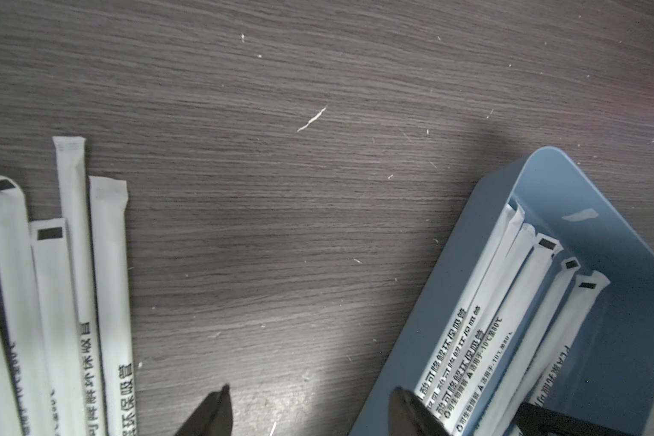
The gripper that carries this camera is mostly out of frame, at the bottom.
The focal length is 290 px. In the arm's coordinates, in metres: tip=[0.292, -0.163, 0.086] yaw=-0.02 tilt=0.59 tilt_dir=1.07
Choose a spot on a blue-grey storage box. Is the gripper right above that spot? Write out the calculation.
Blue-grey storage box: at (606, 385)
Spot straight below the gripper: (265, 349)
Offset right in the picture ≈ 0.261 m
Offset up in the picture ≈ -0.043 m
Picture right, in the arm's axes = (cos(yaw), sin(yaw)) = (cos(-0.02), sin(-0.02)) = (1.000, -0.020)
Picture up, in the arm's axes = (-sin(yaw), cos(yaw)) = (0.020, 1.000)
Move = offset right * picture right + offset up * picture up = 0.261 * (1.000, -0.020) + (-0.043) * (0.020, 1.000) = (0.260, -0.048) m
Target = tip + move = (0.292, -0.163) + (0.260, -0.048) = (0.552, -0.211) m
Length of the move = sqrt(0.260^2 + (-0.048)^2) = 0.264 m
Lined up (within 0.02 m)? 0.264 >= 0.02, so no
